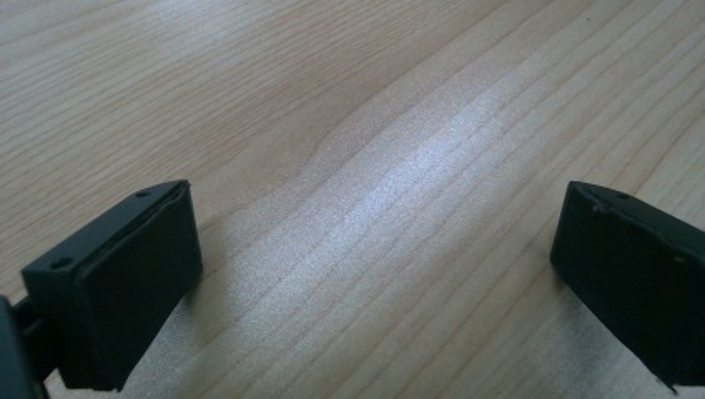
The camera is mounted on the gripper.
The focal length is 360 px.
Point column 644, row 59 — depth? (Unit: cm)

Maybe 12.5 cm.

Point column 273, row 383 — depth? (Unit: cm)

Maybe 8.6 cm.

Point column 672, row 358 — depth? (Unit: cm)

Maybe 6.0 cm.

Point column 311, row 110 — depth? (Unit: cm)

Maybe 11.5 cm.

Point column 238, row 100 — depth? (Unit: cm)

Maybe 11.6 cm.

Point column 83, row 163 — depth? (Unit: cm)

Maybe 10.7 cm.

